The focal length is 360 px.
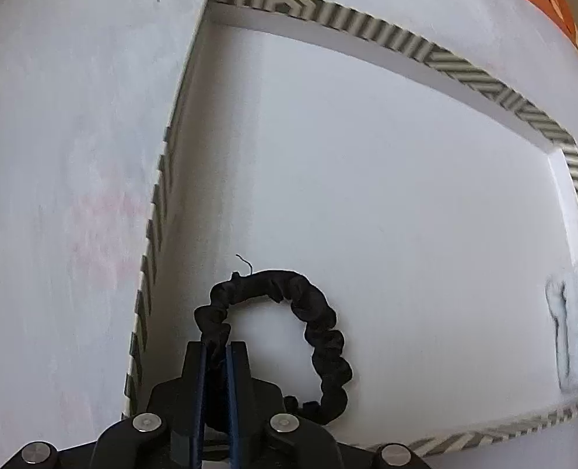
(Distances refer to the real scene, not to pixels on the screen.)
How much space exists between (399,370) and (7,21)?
0.31m

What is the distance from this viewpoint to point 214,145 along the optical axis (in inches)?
6.30

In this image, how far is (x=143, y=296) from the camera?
114 millimetres

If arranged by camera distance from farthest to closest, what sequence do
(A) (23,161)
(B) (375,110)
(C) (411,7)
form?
1. (C) (411,7)
2. (B) (375,110)
3. (A) (23,161)

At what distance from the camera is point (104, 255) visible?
12.8cm

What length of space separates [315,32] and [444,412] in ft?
0.73

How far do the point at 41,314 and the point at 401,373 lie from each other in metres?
0.16

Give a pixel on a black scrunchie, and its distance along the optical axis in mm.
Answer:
[312,311], 140 mm

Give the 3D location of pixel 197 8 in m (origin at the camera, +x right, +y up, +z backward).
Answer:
(-0.051, 0.148, -0.194)

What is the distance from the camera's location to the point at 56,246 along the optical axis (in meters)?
0.12

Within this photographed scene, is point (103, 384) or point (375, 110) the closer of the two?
point (103, 384)

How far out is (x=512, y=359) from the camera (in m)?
0.18

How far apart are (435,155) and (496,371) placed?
0.433 ft

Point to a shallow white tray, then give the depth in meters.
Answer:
(392,32), 0.189 meters

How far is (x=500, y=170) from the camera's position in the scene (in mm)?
231

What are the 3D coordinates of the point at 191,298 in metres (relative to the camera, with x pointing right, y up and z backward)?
(-0.038, -0.025, -0.133)

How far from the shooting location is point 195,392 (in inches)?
3.37

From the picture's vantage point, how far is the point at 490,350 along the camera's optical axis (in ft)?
0.57

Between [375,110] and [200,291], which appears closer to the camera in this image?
[200,291]
